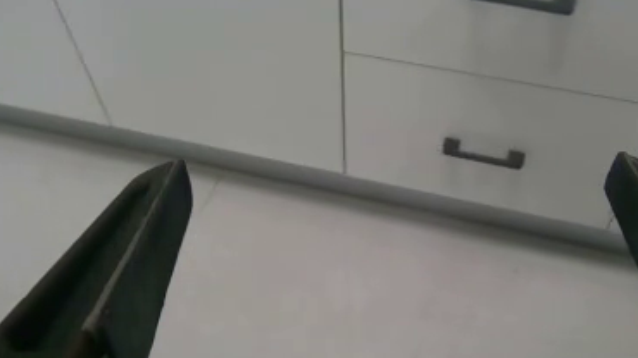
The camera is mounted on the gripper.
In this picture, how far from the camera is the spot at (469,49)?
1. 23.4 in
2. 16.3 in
1.
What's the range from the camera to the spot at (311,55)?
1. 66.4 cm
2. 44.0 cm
1.
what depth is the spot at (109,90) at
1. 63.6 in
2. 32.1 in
2.
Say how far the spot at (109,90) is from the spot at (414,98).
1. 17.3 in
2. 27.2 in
1.
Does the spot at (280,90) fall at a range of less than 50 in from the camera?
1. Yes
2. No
1.
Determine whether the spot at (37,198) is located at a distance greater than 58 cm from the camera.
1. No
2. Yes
2.
